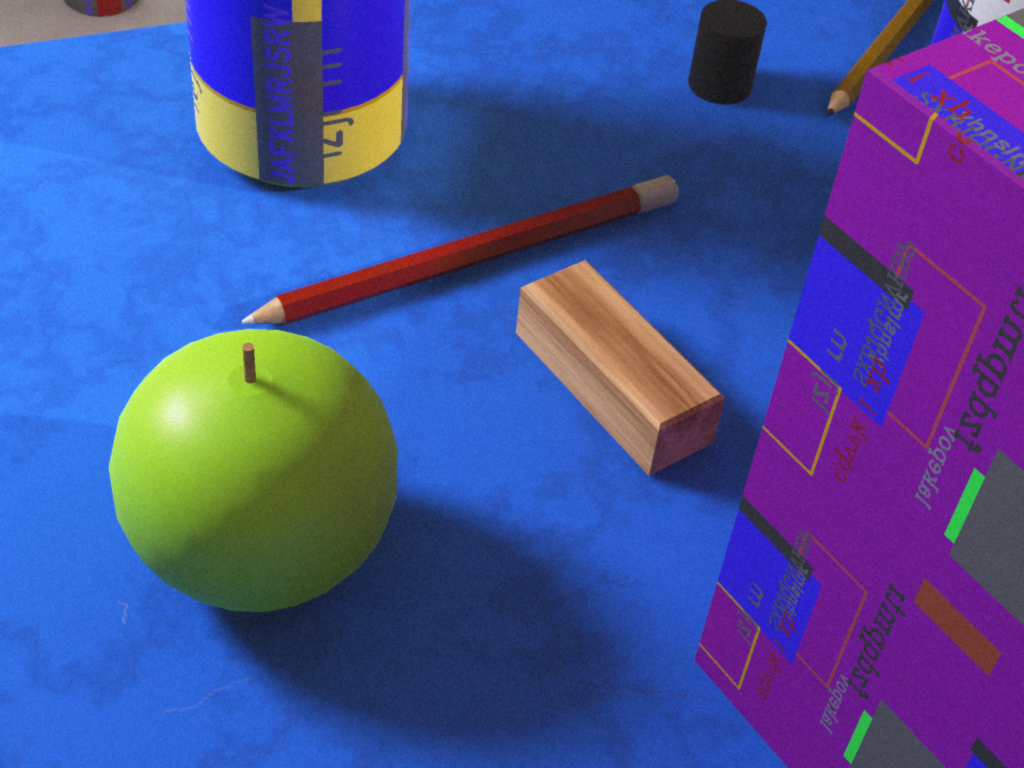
Input: If you measured from the camera, how much farther would the cap at 726,51 be than the block at 619,366? I need it in mm. A rough figure will do. Reply in plain English.
Output: Behind the block at 619,366, at a greater camera distance, sits the cap at 726,51, by 100 millimeters.
Input: How much distance separates the camera from the pencil at 464,253? I need it in mm. A rough figure will do. Reply in plain English.
Output: The pencil at 464,253 sits 452 millimeters from the camera.
Input: Which one's further back, point 369,755 or point 288,69? Reply in plain English.
Output: Between point 369,755 and point 288,69, the more distant from the lens is point 288,69.
Input: Which object, point 351,8 or point 829,349, has more distance to the camera? Reply in plain English.
Output: Seen from the camera, of point 351,8 and point 829,349 the further one is point 351,8.
Input: At what distance from the camera does point 653,484 appear? I need it in mm. A rough figure will do. Reply in plain English.
Output: The distance between the lens and point 653,484 is 407 millimeters.
